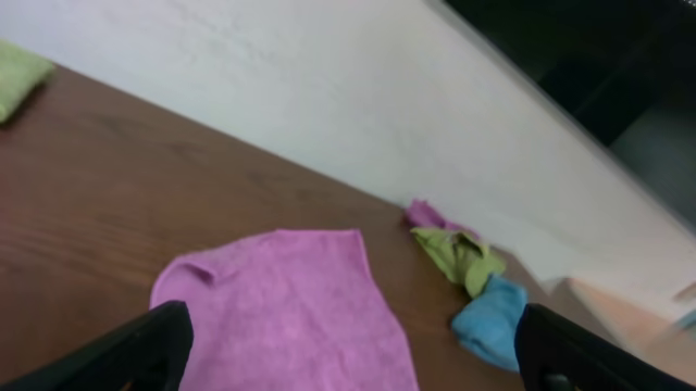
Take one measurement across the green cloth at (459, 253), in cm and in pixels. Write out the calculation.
Real size ≈ 14.1 cm
Opposite edges: (434, 228), (487, 281)
Size in pixels = √((487 - 434)² + (281 - 228)²) = 75 px
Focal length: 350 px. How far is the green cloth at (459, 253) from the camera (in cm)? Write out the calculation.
Depth = focal length · real size / size in pixels = 350 · 14.1 / 75 = 65.8 cm
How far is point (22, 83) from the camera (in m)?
0.357
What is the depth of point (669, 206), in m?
1.076
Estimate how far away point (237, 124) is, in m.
0.630
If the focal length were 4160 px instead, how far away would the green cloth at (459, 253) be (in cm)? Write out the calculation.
Depth = focal length · real size / size in pixels = 4160 · 14.1 / 75 = 782.1 cm
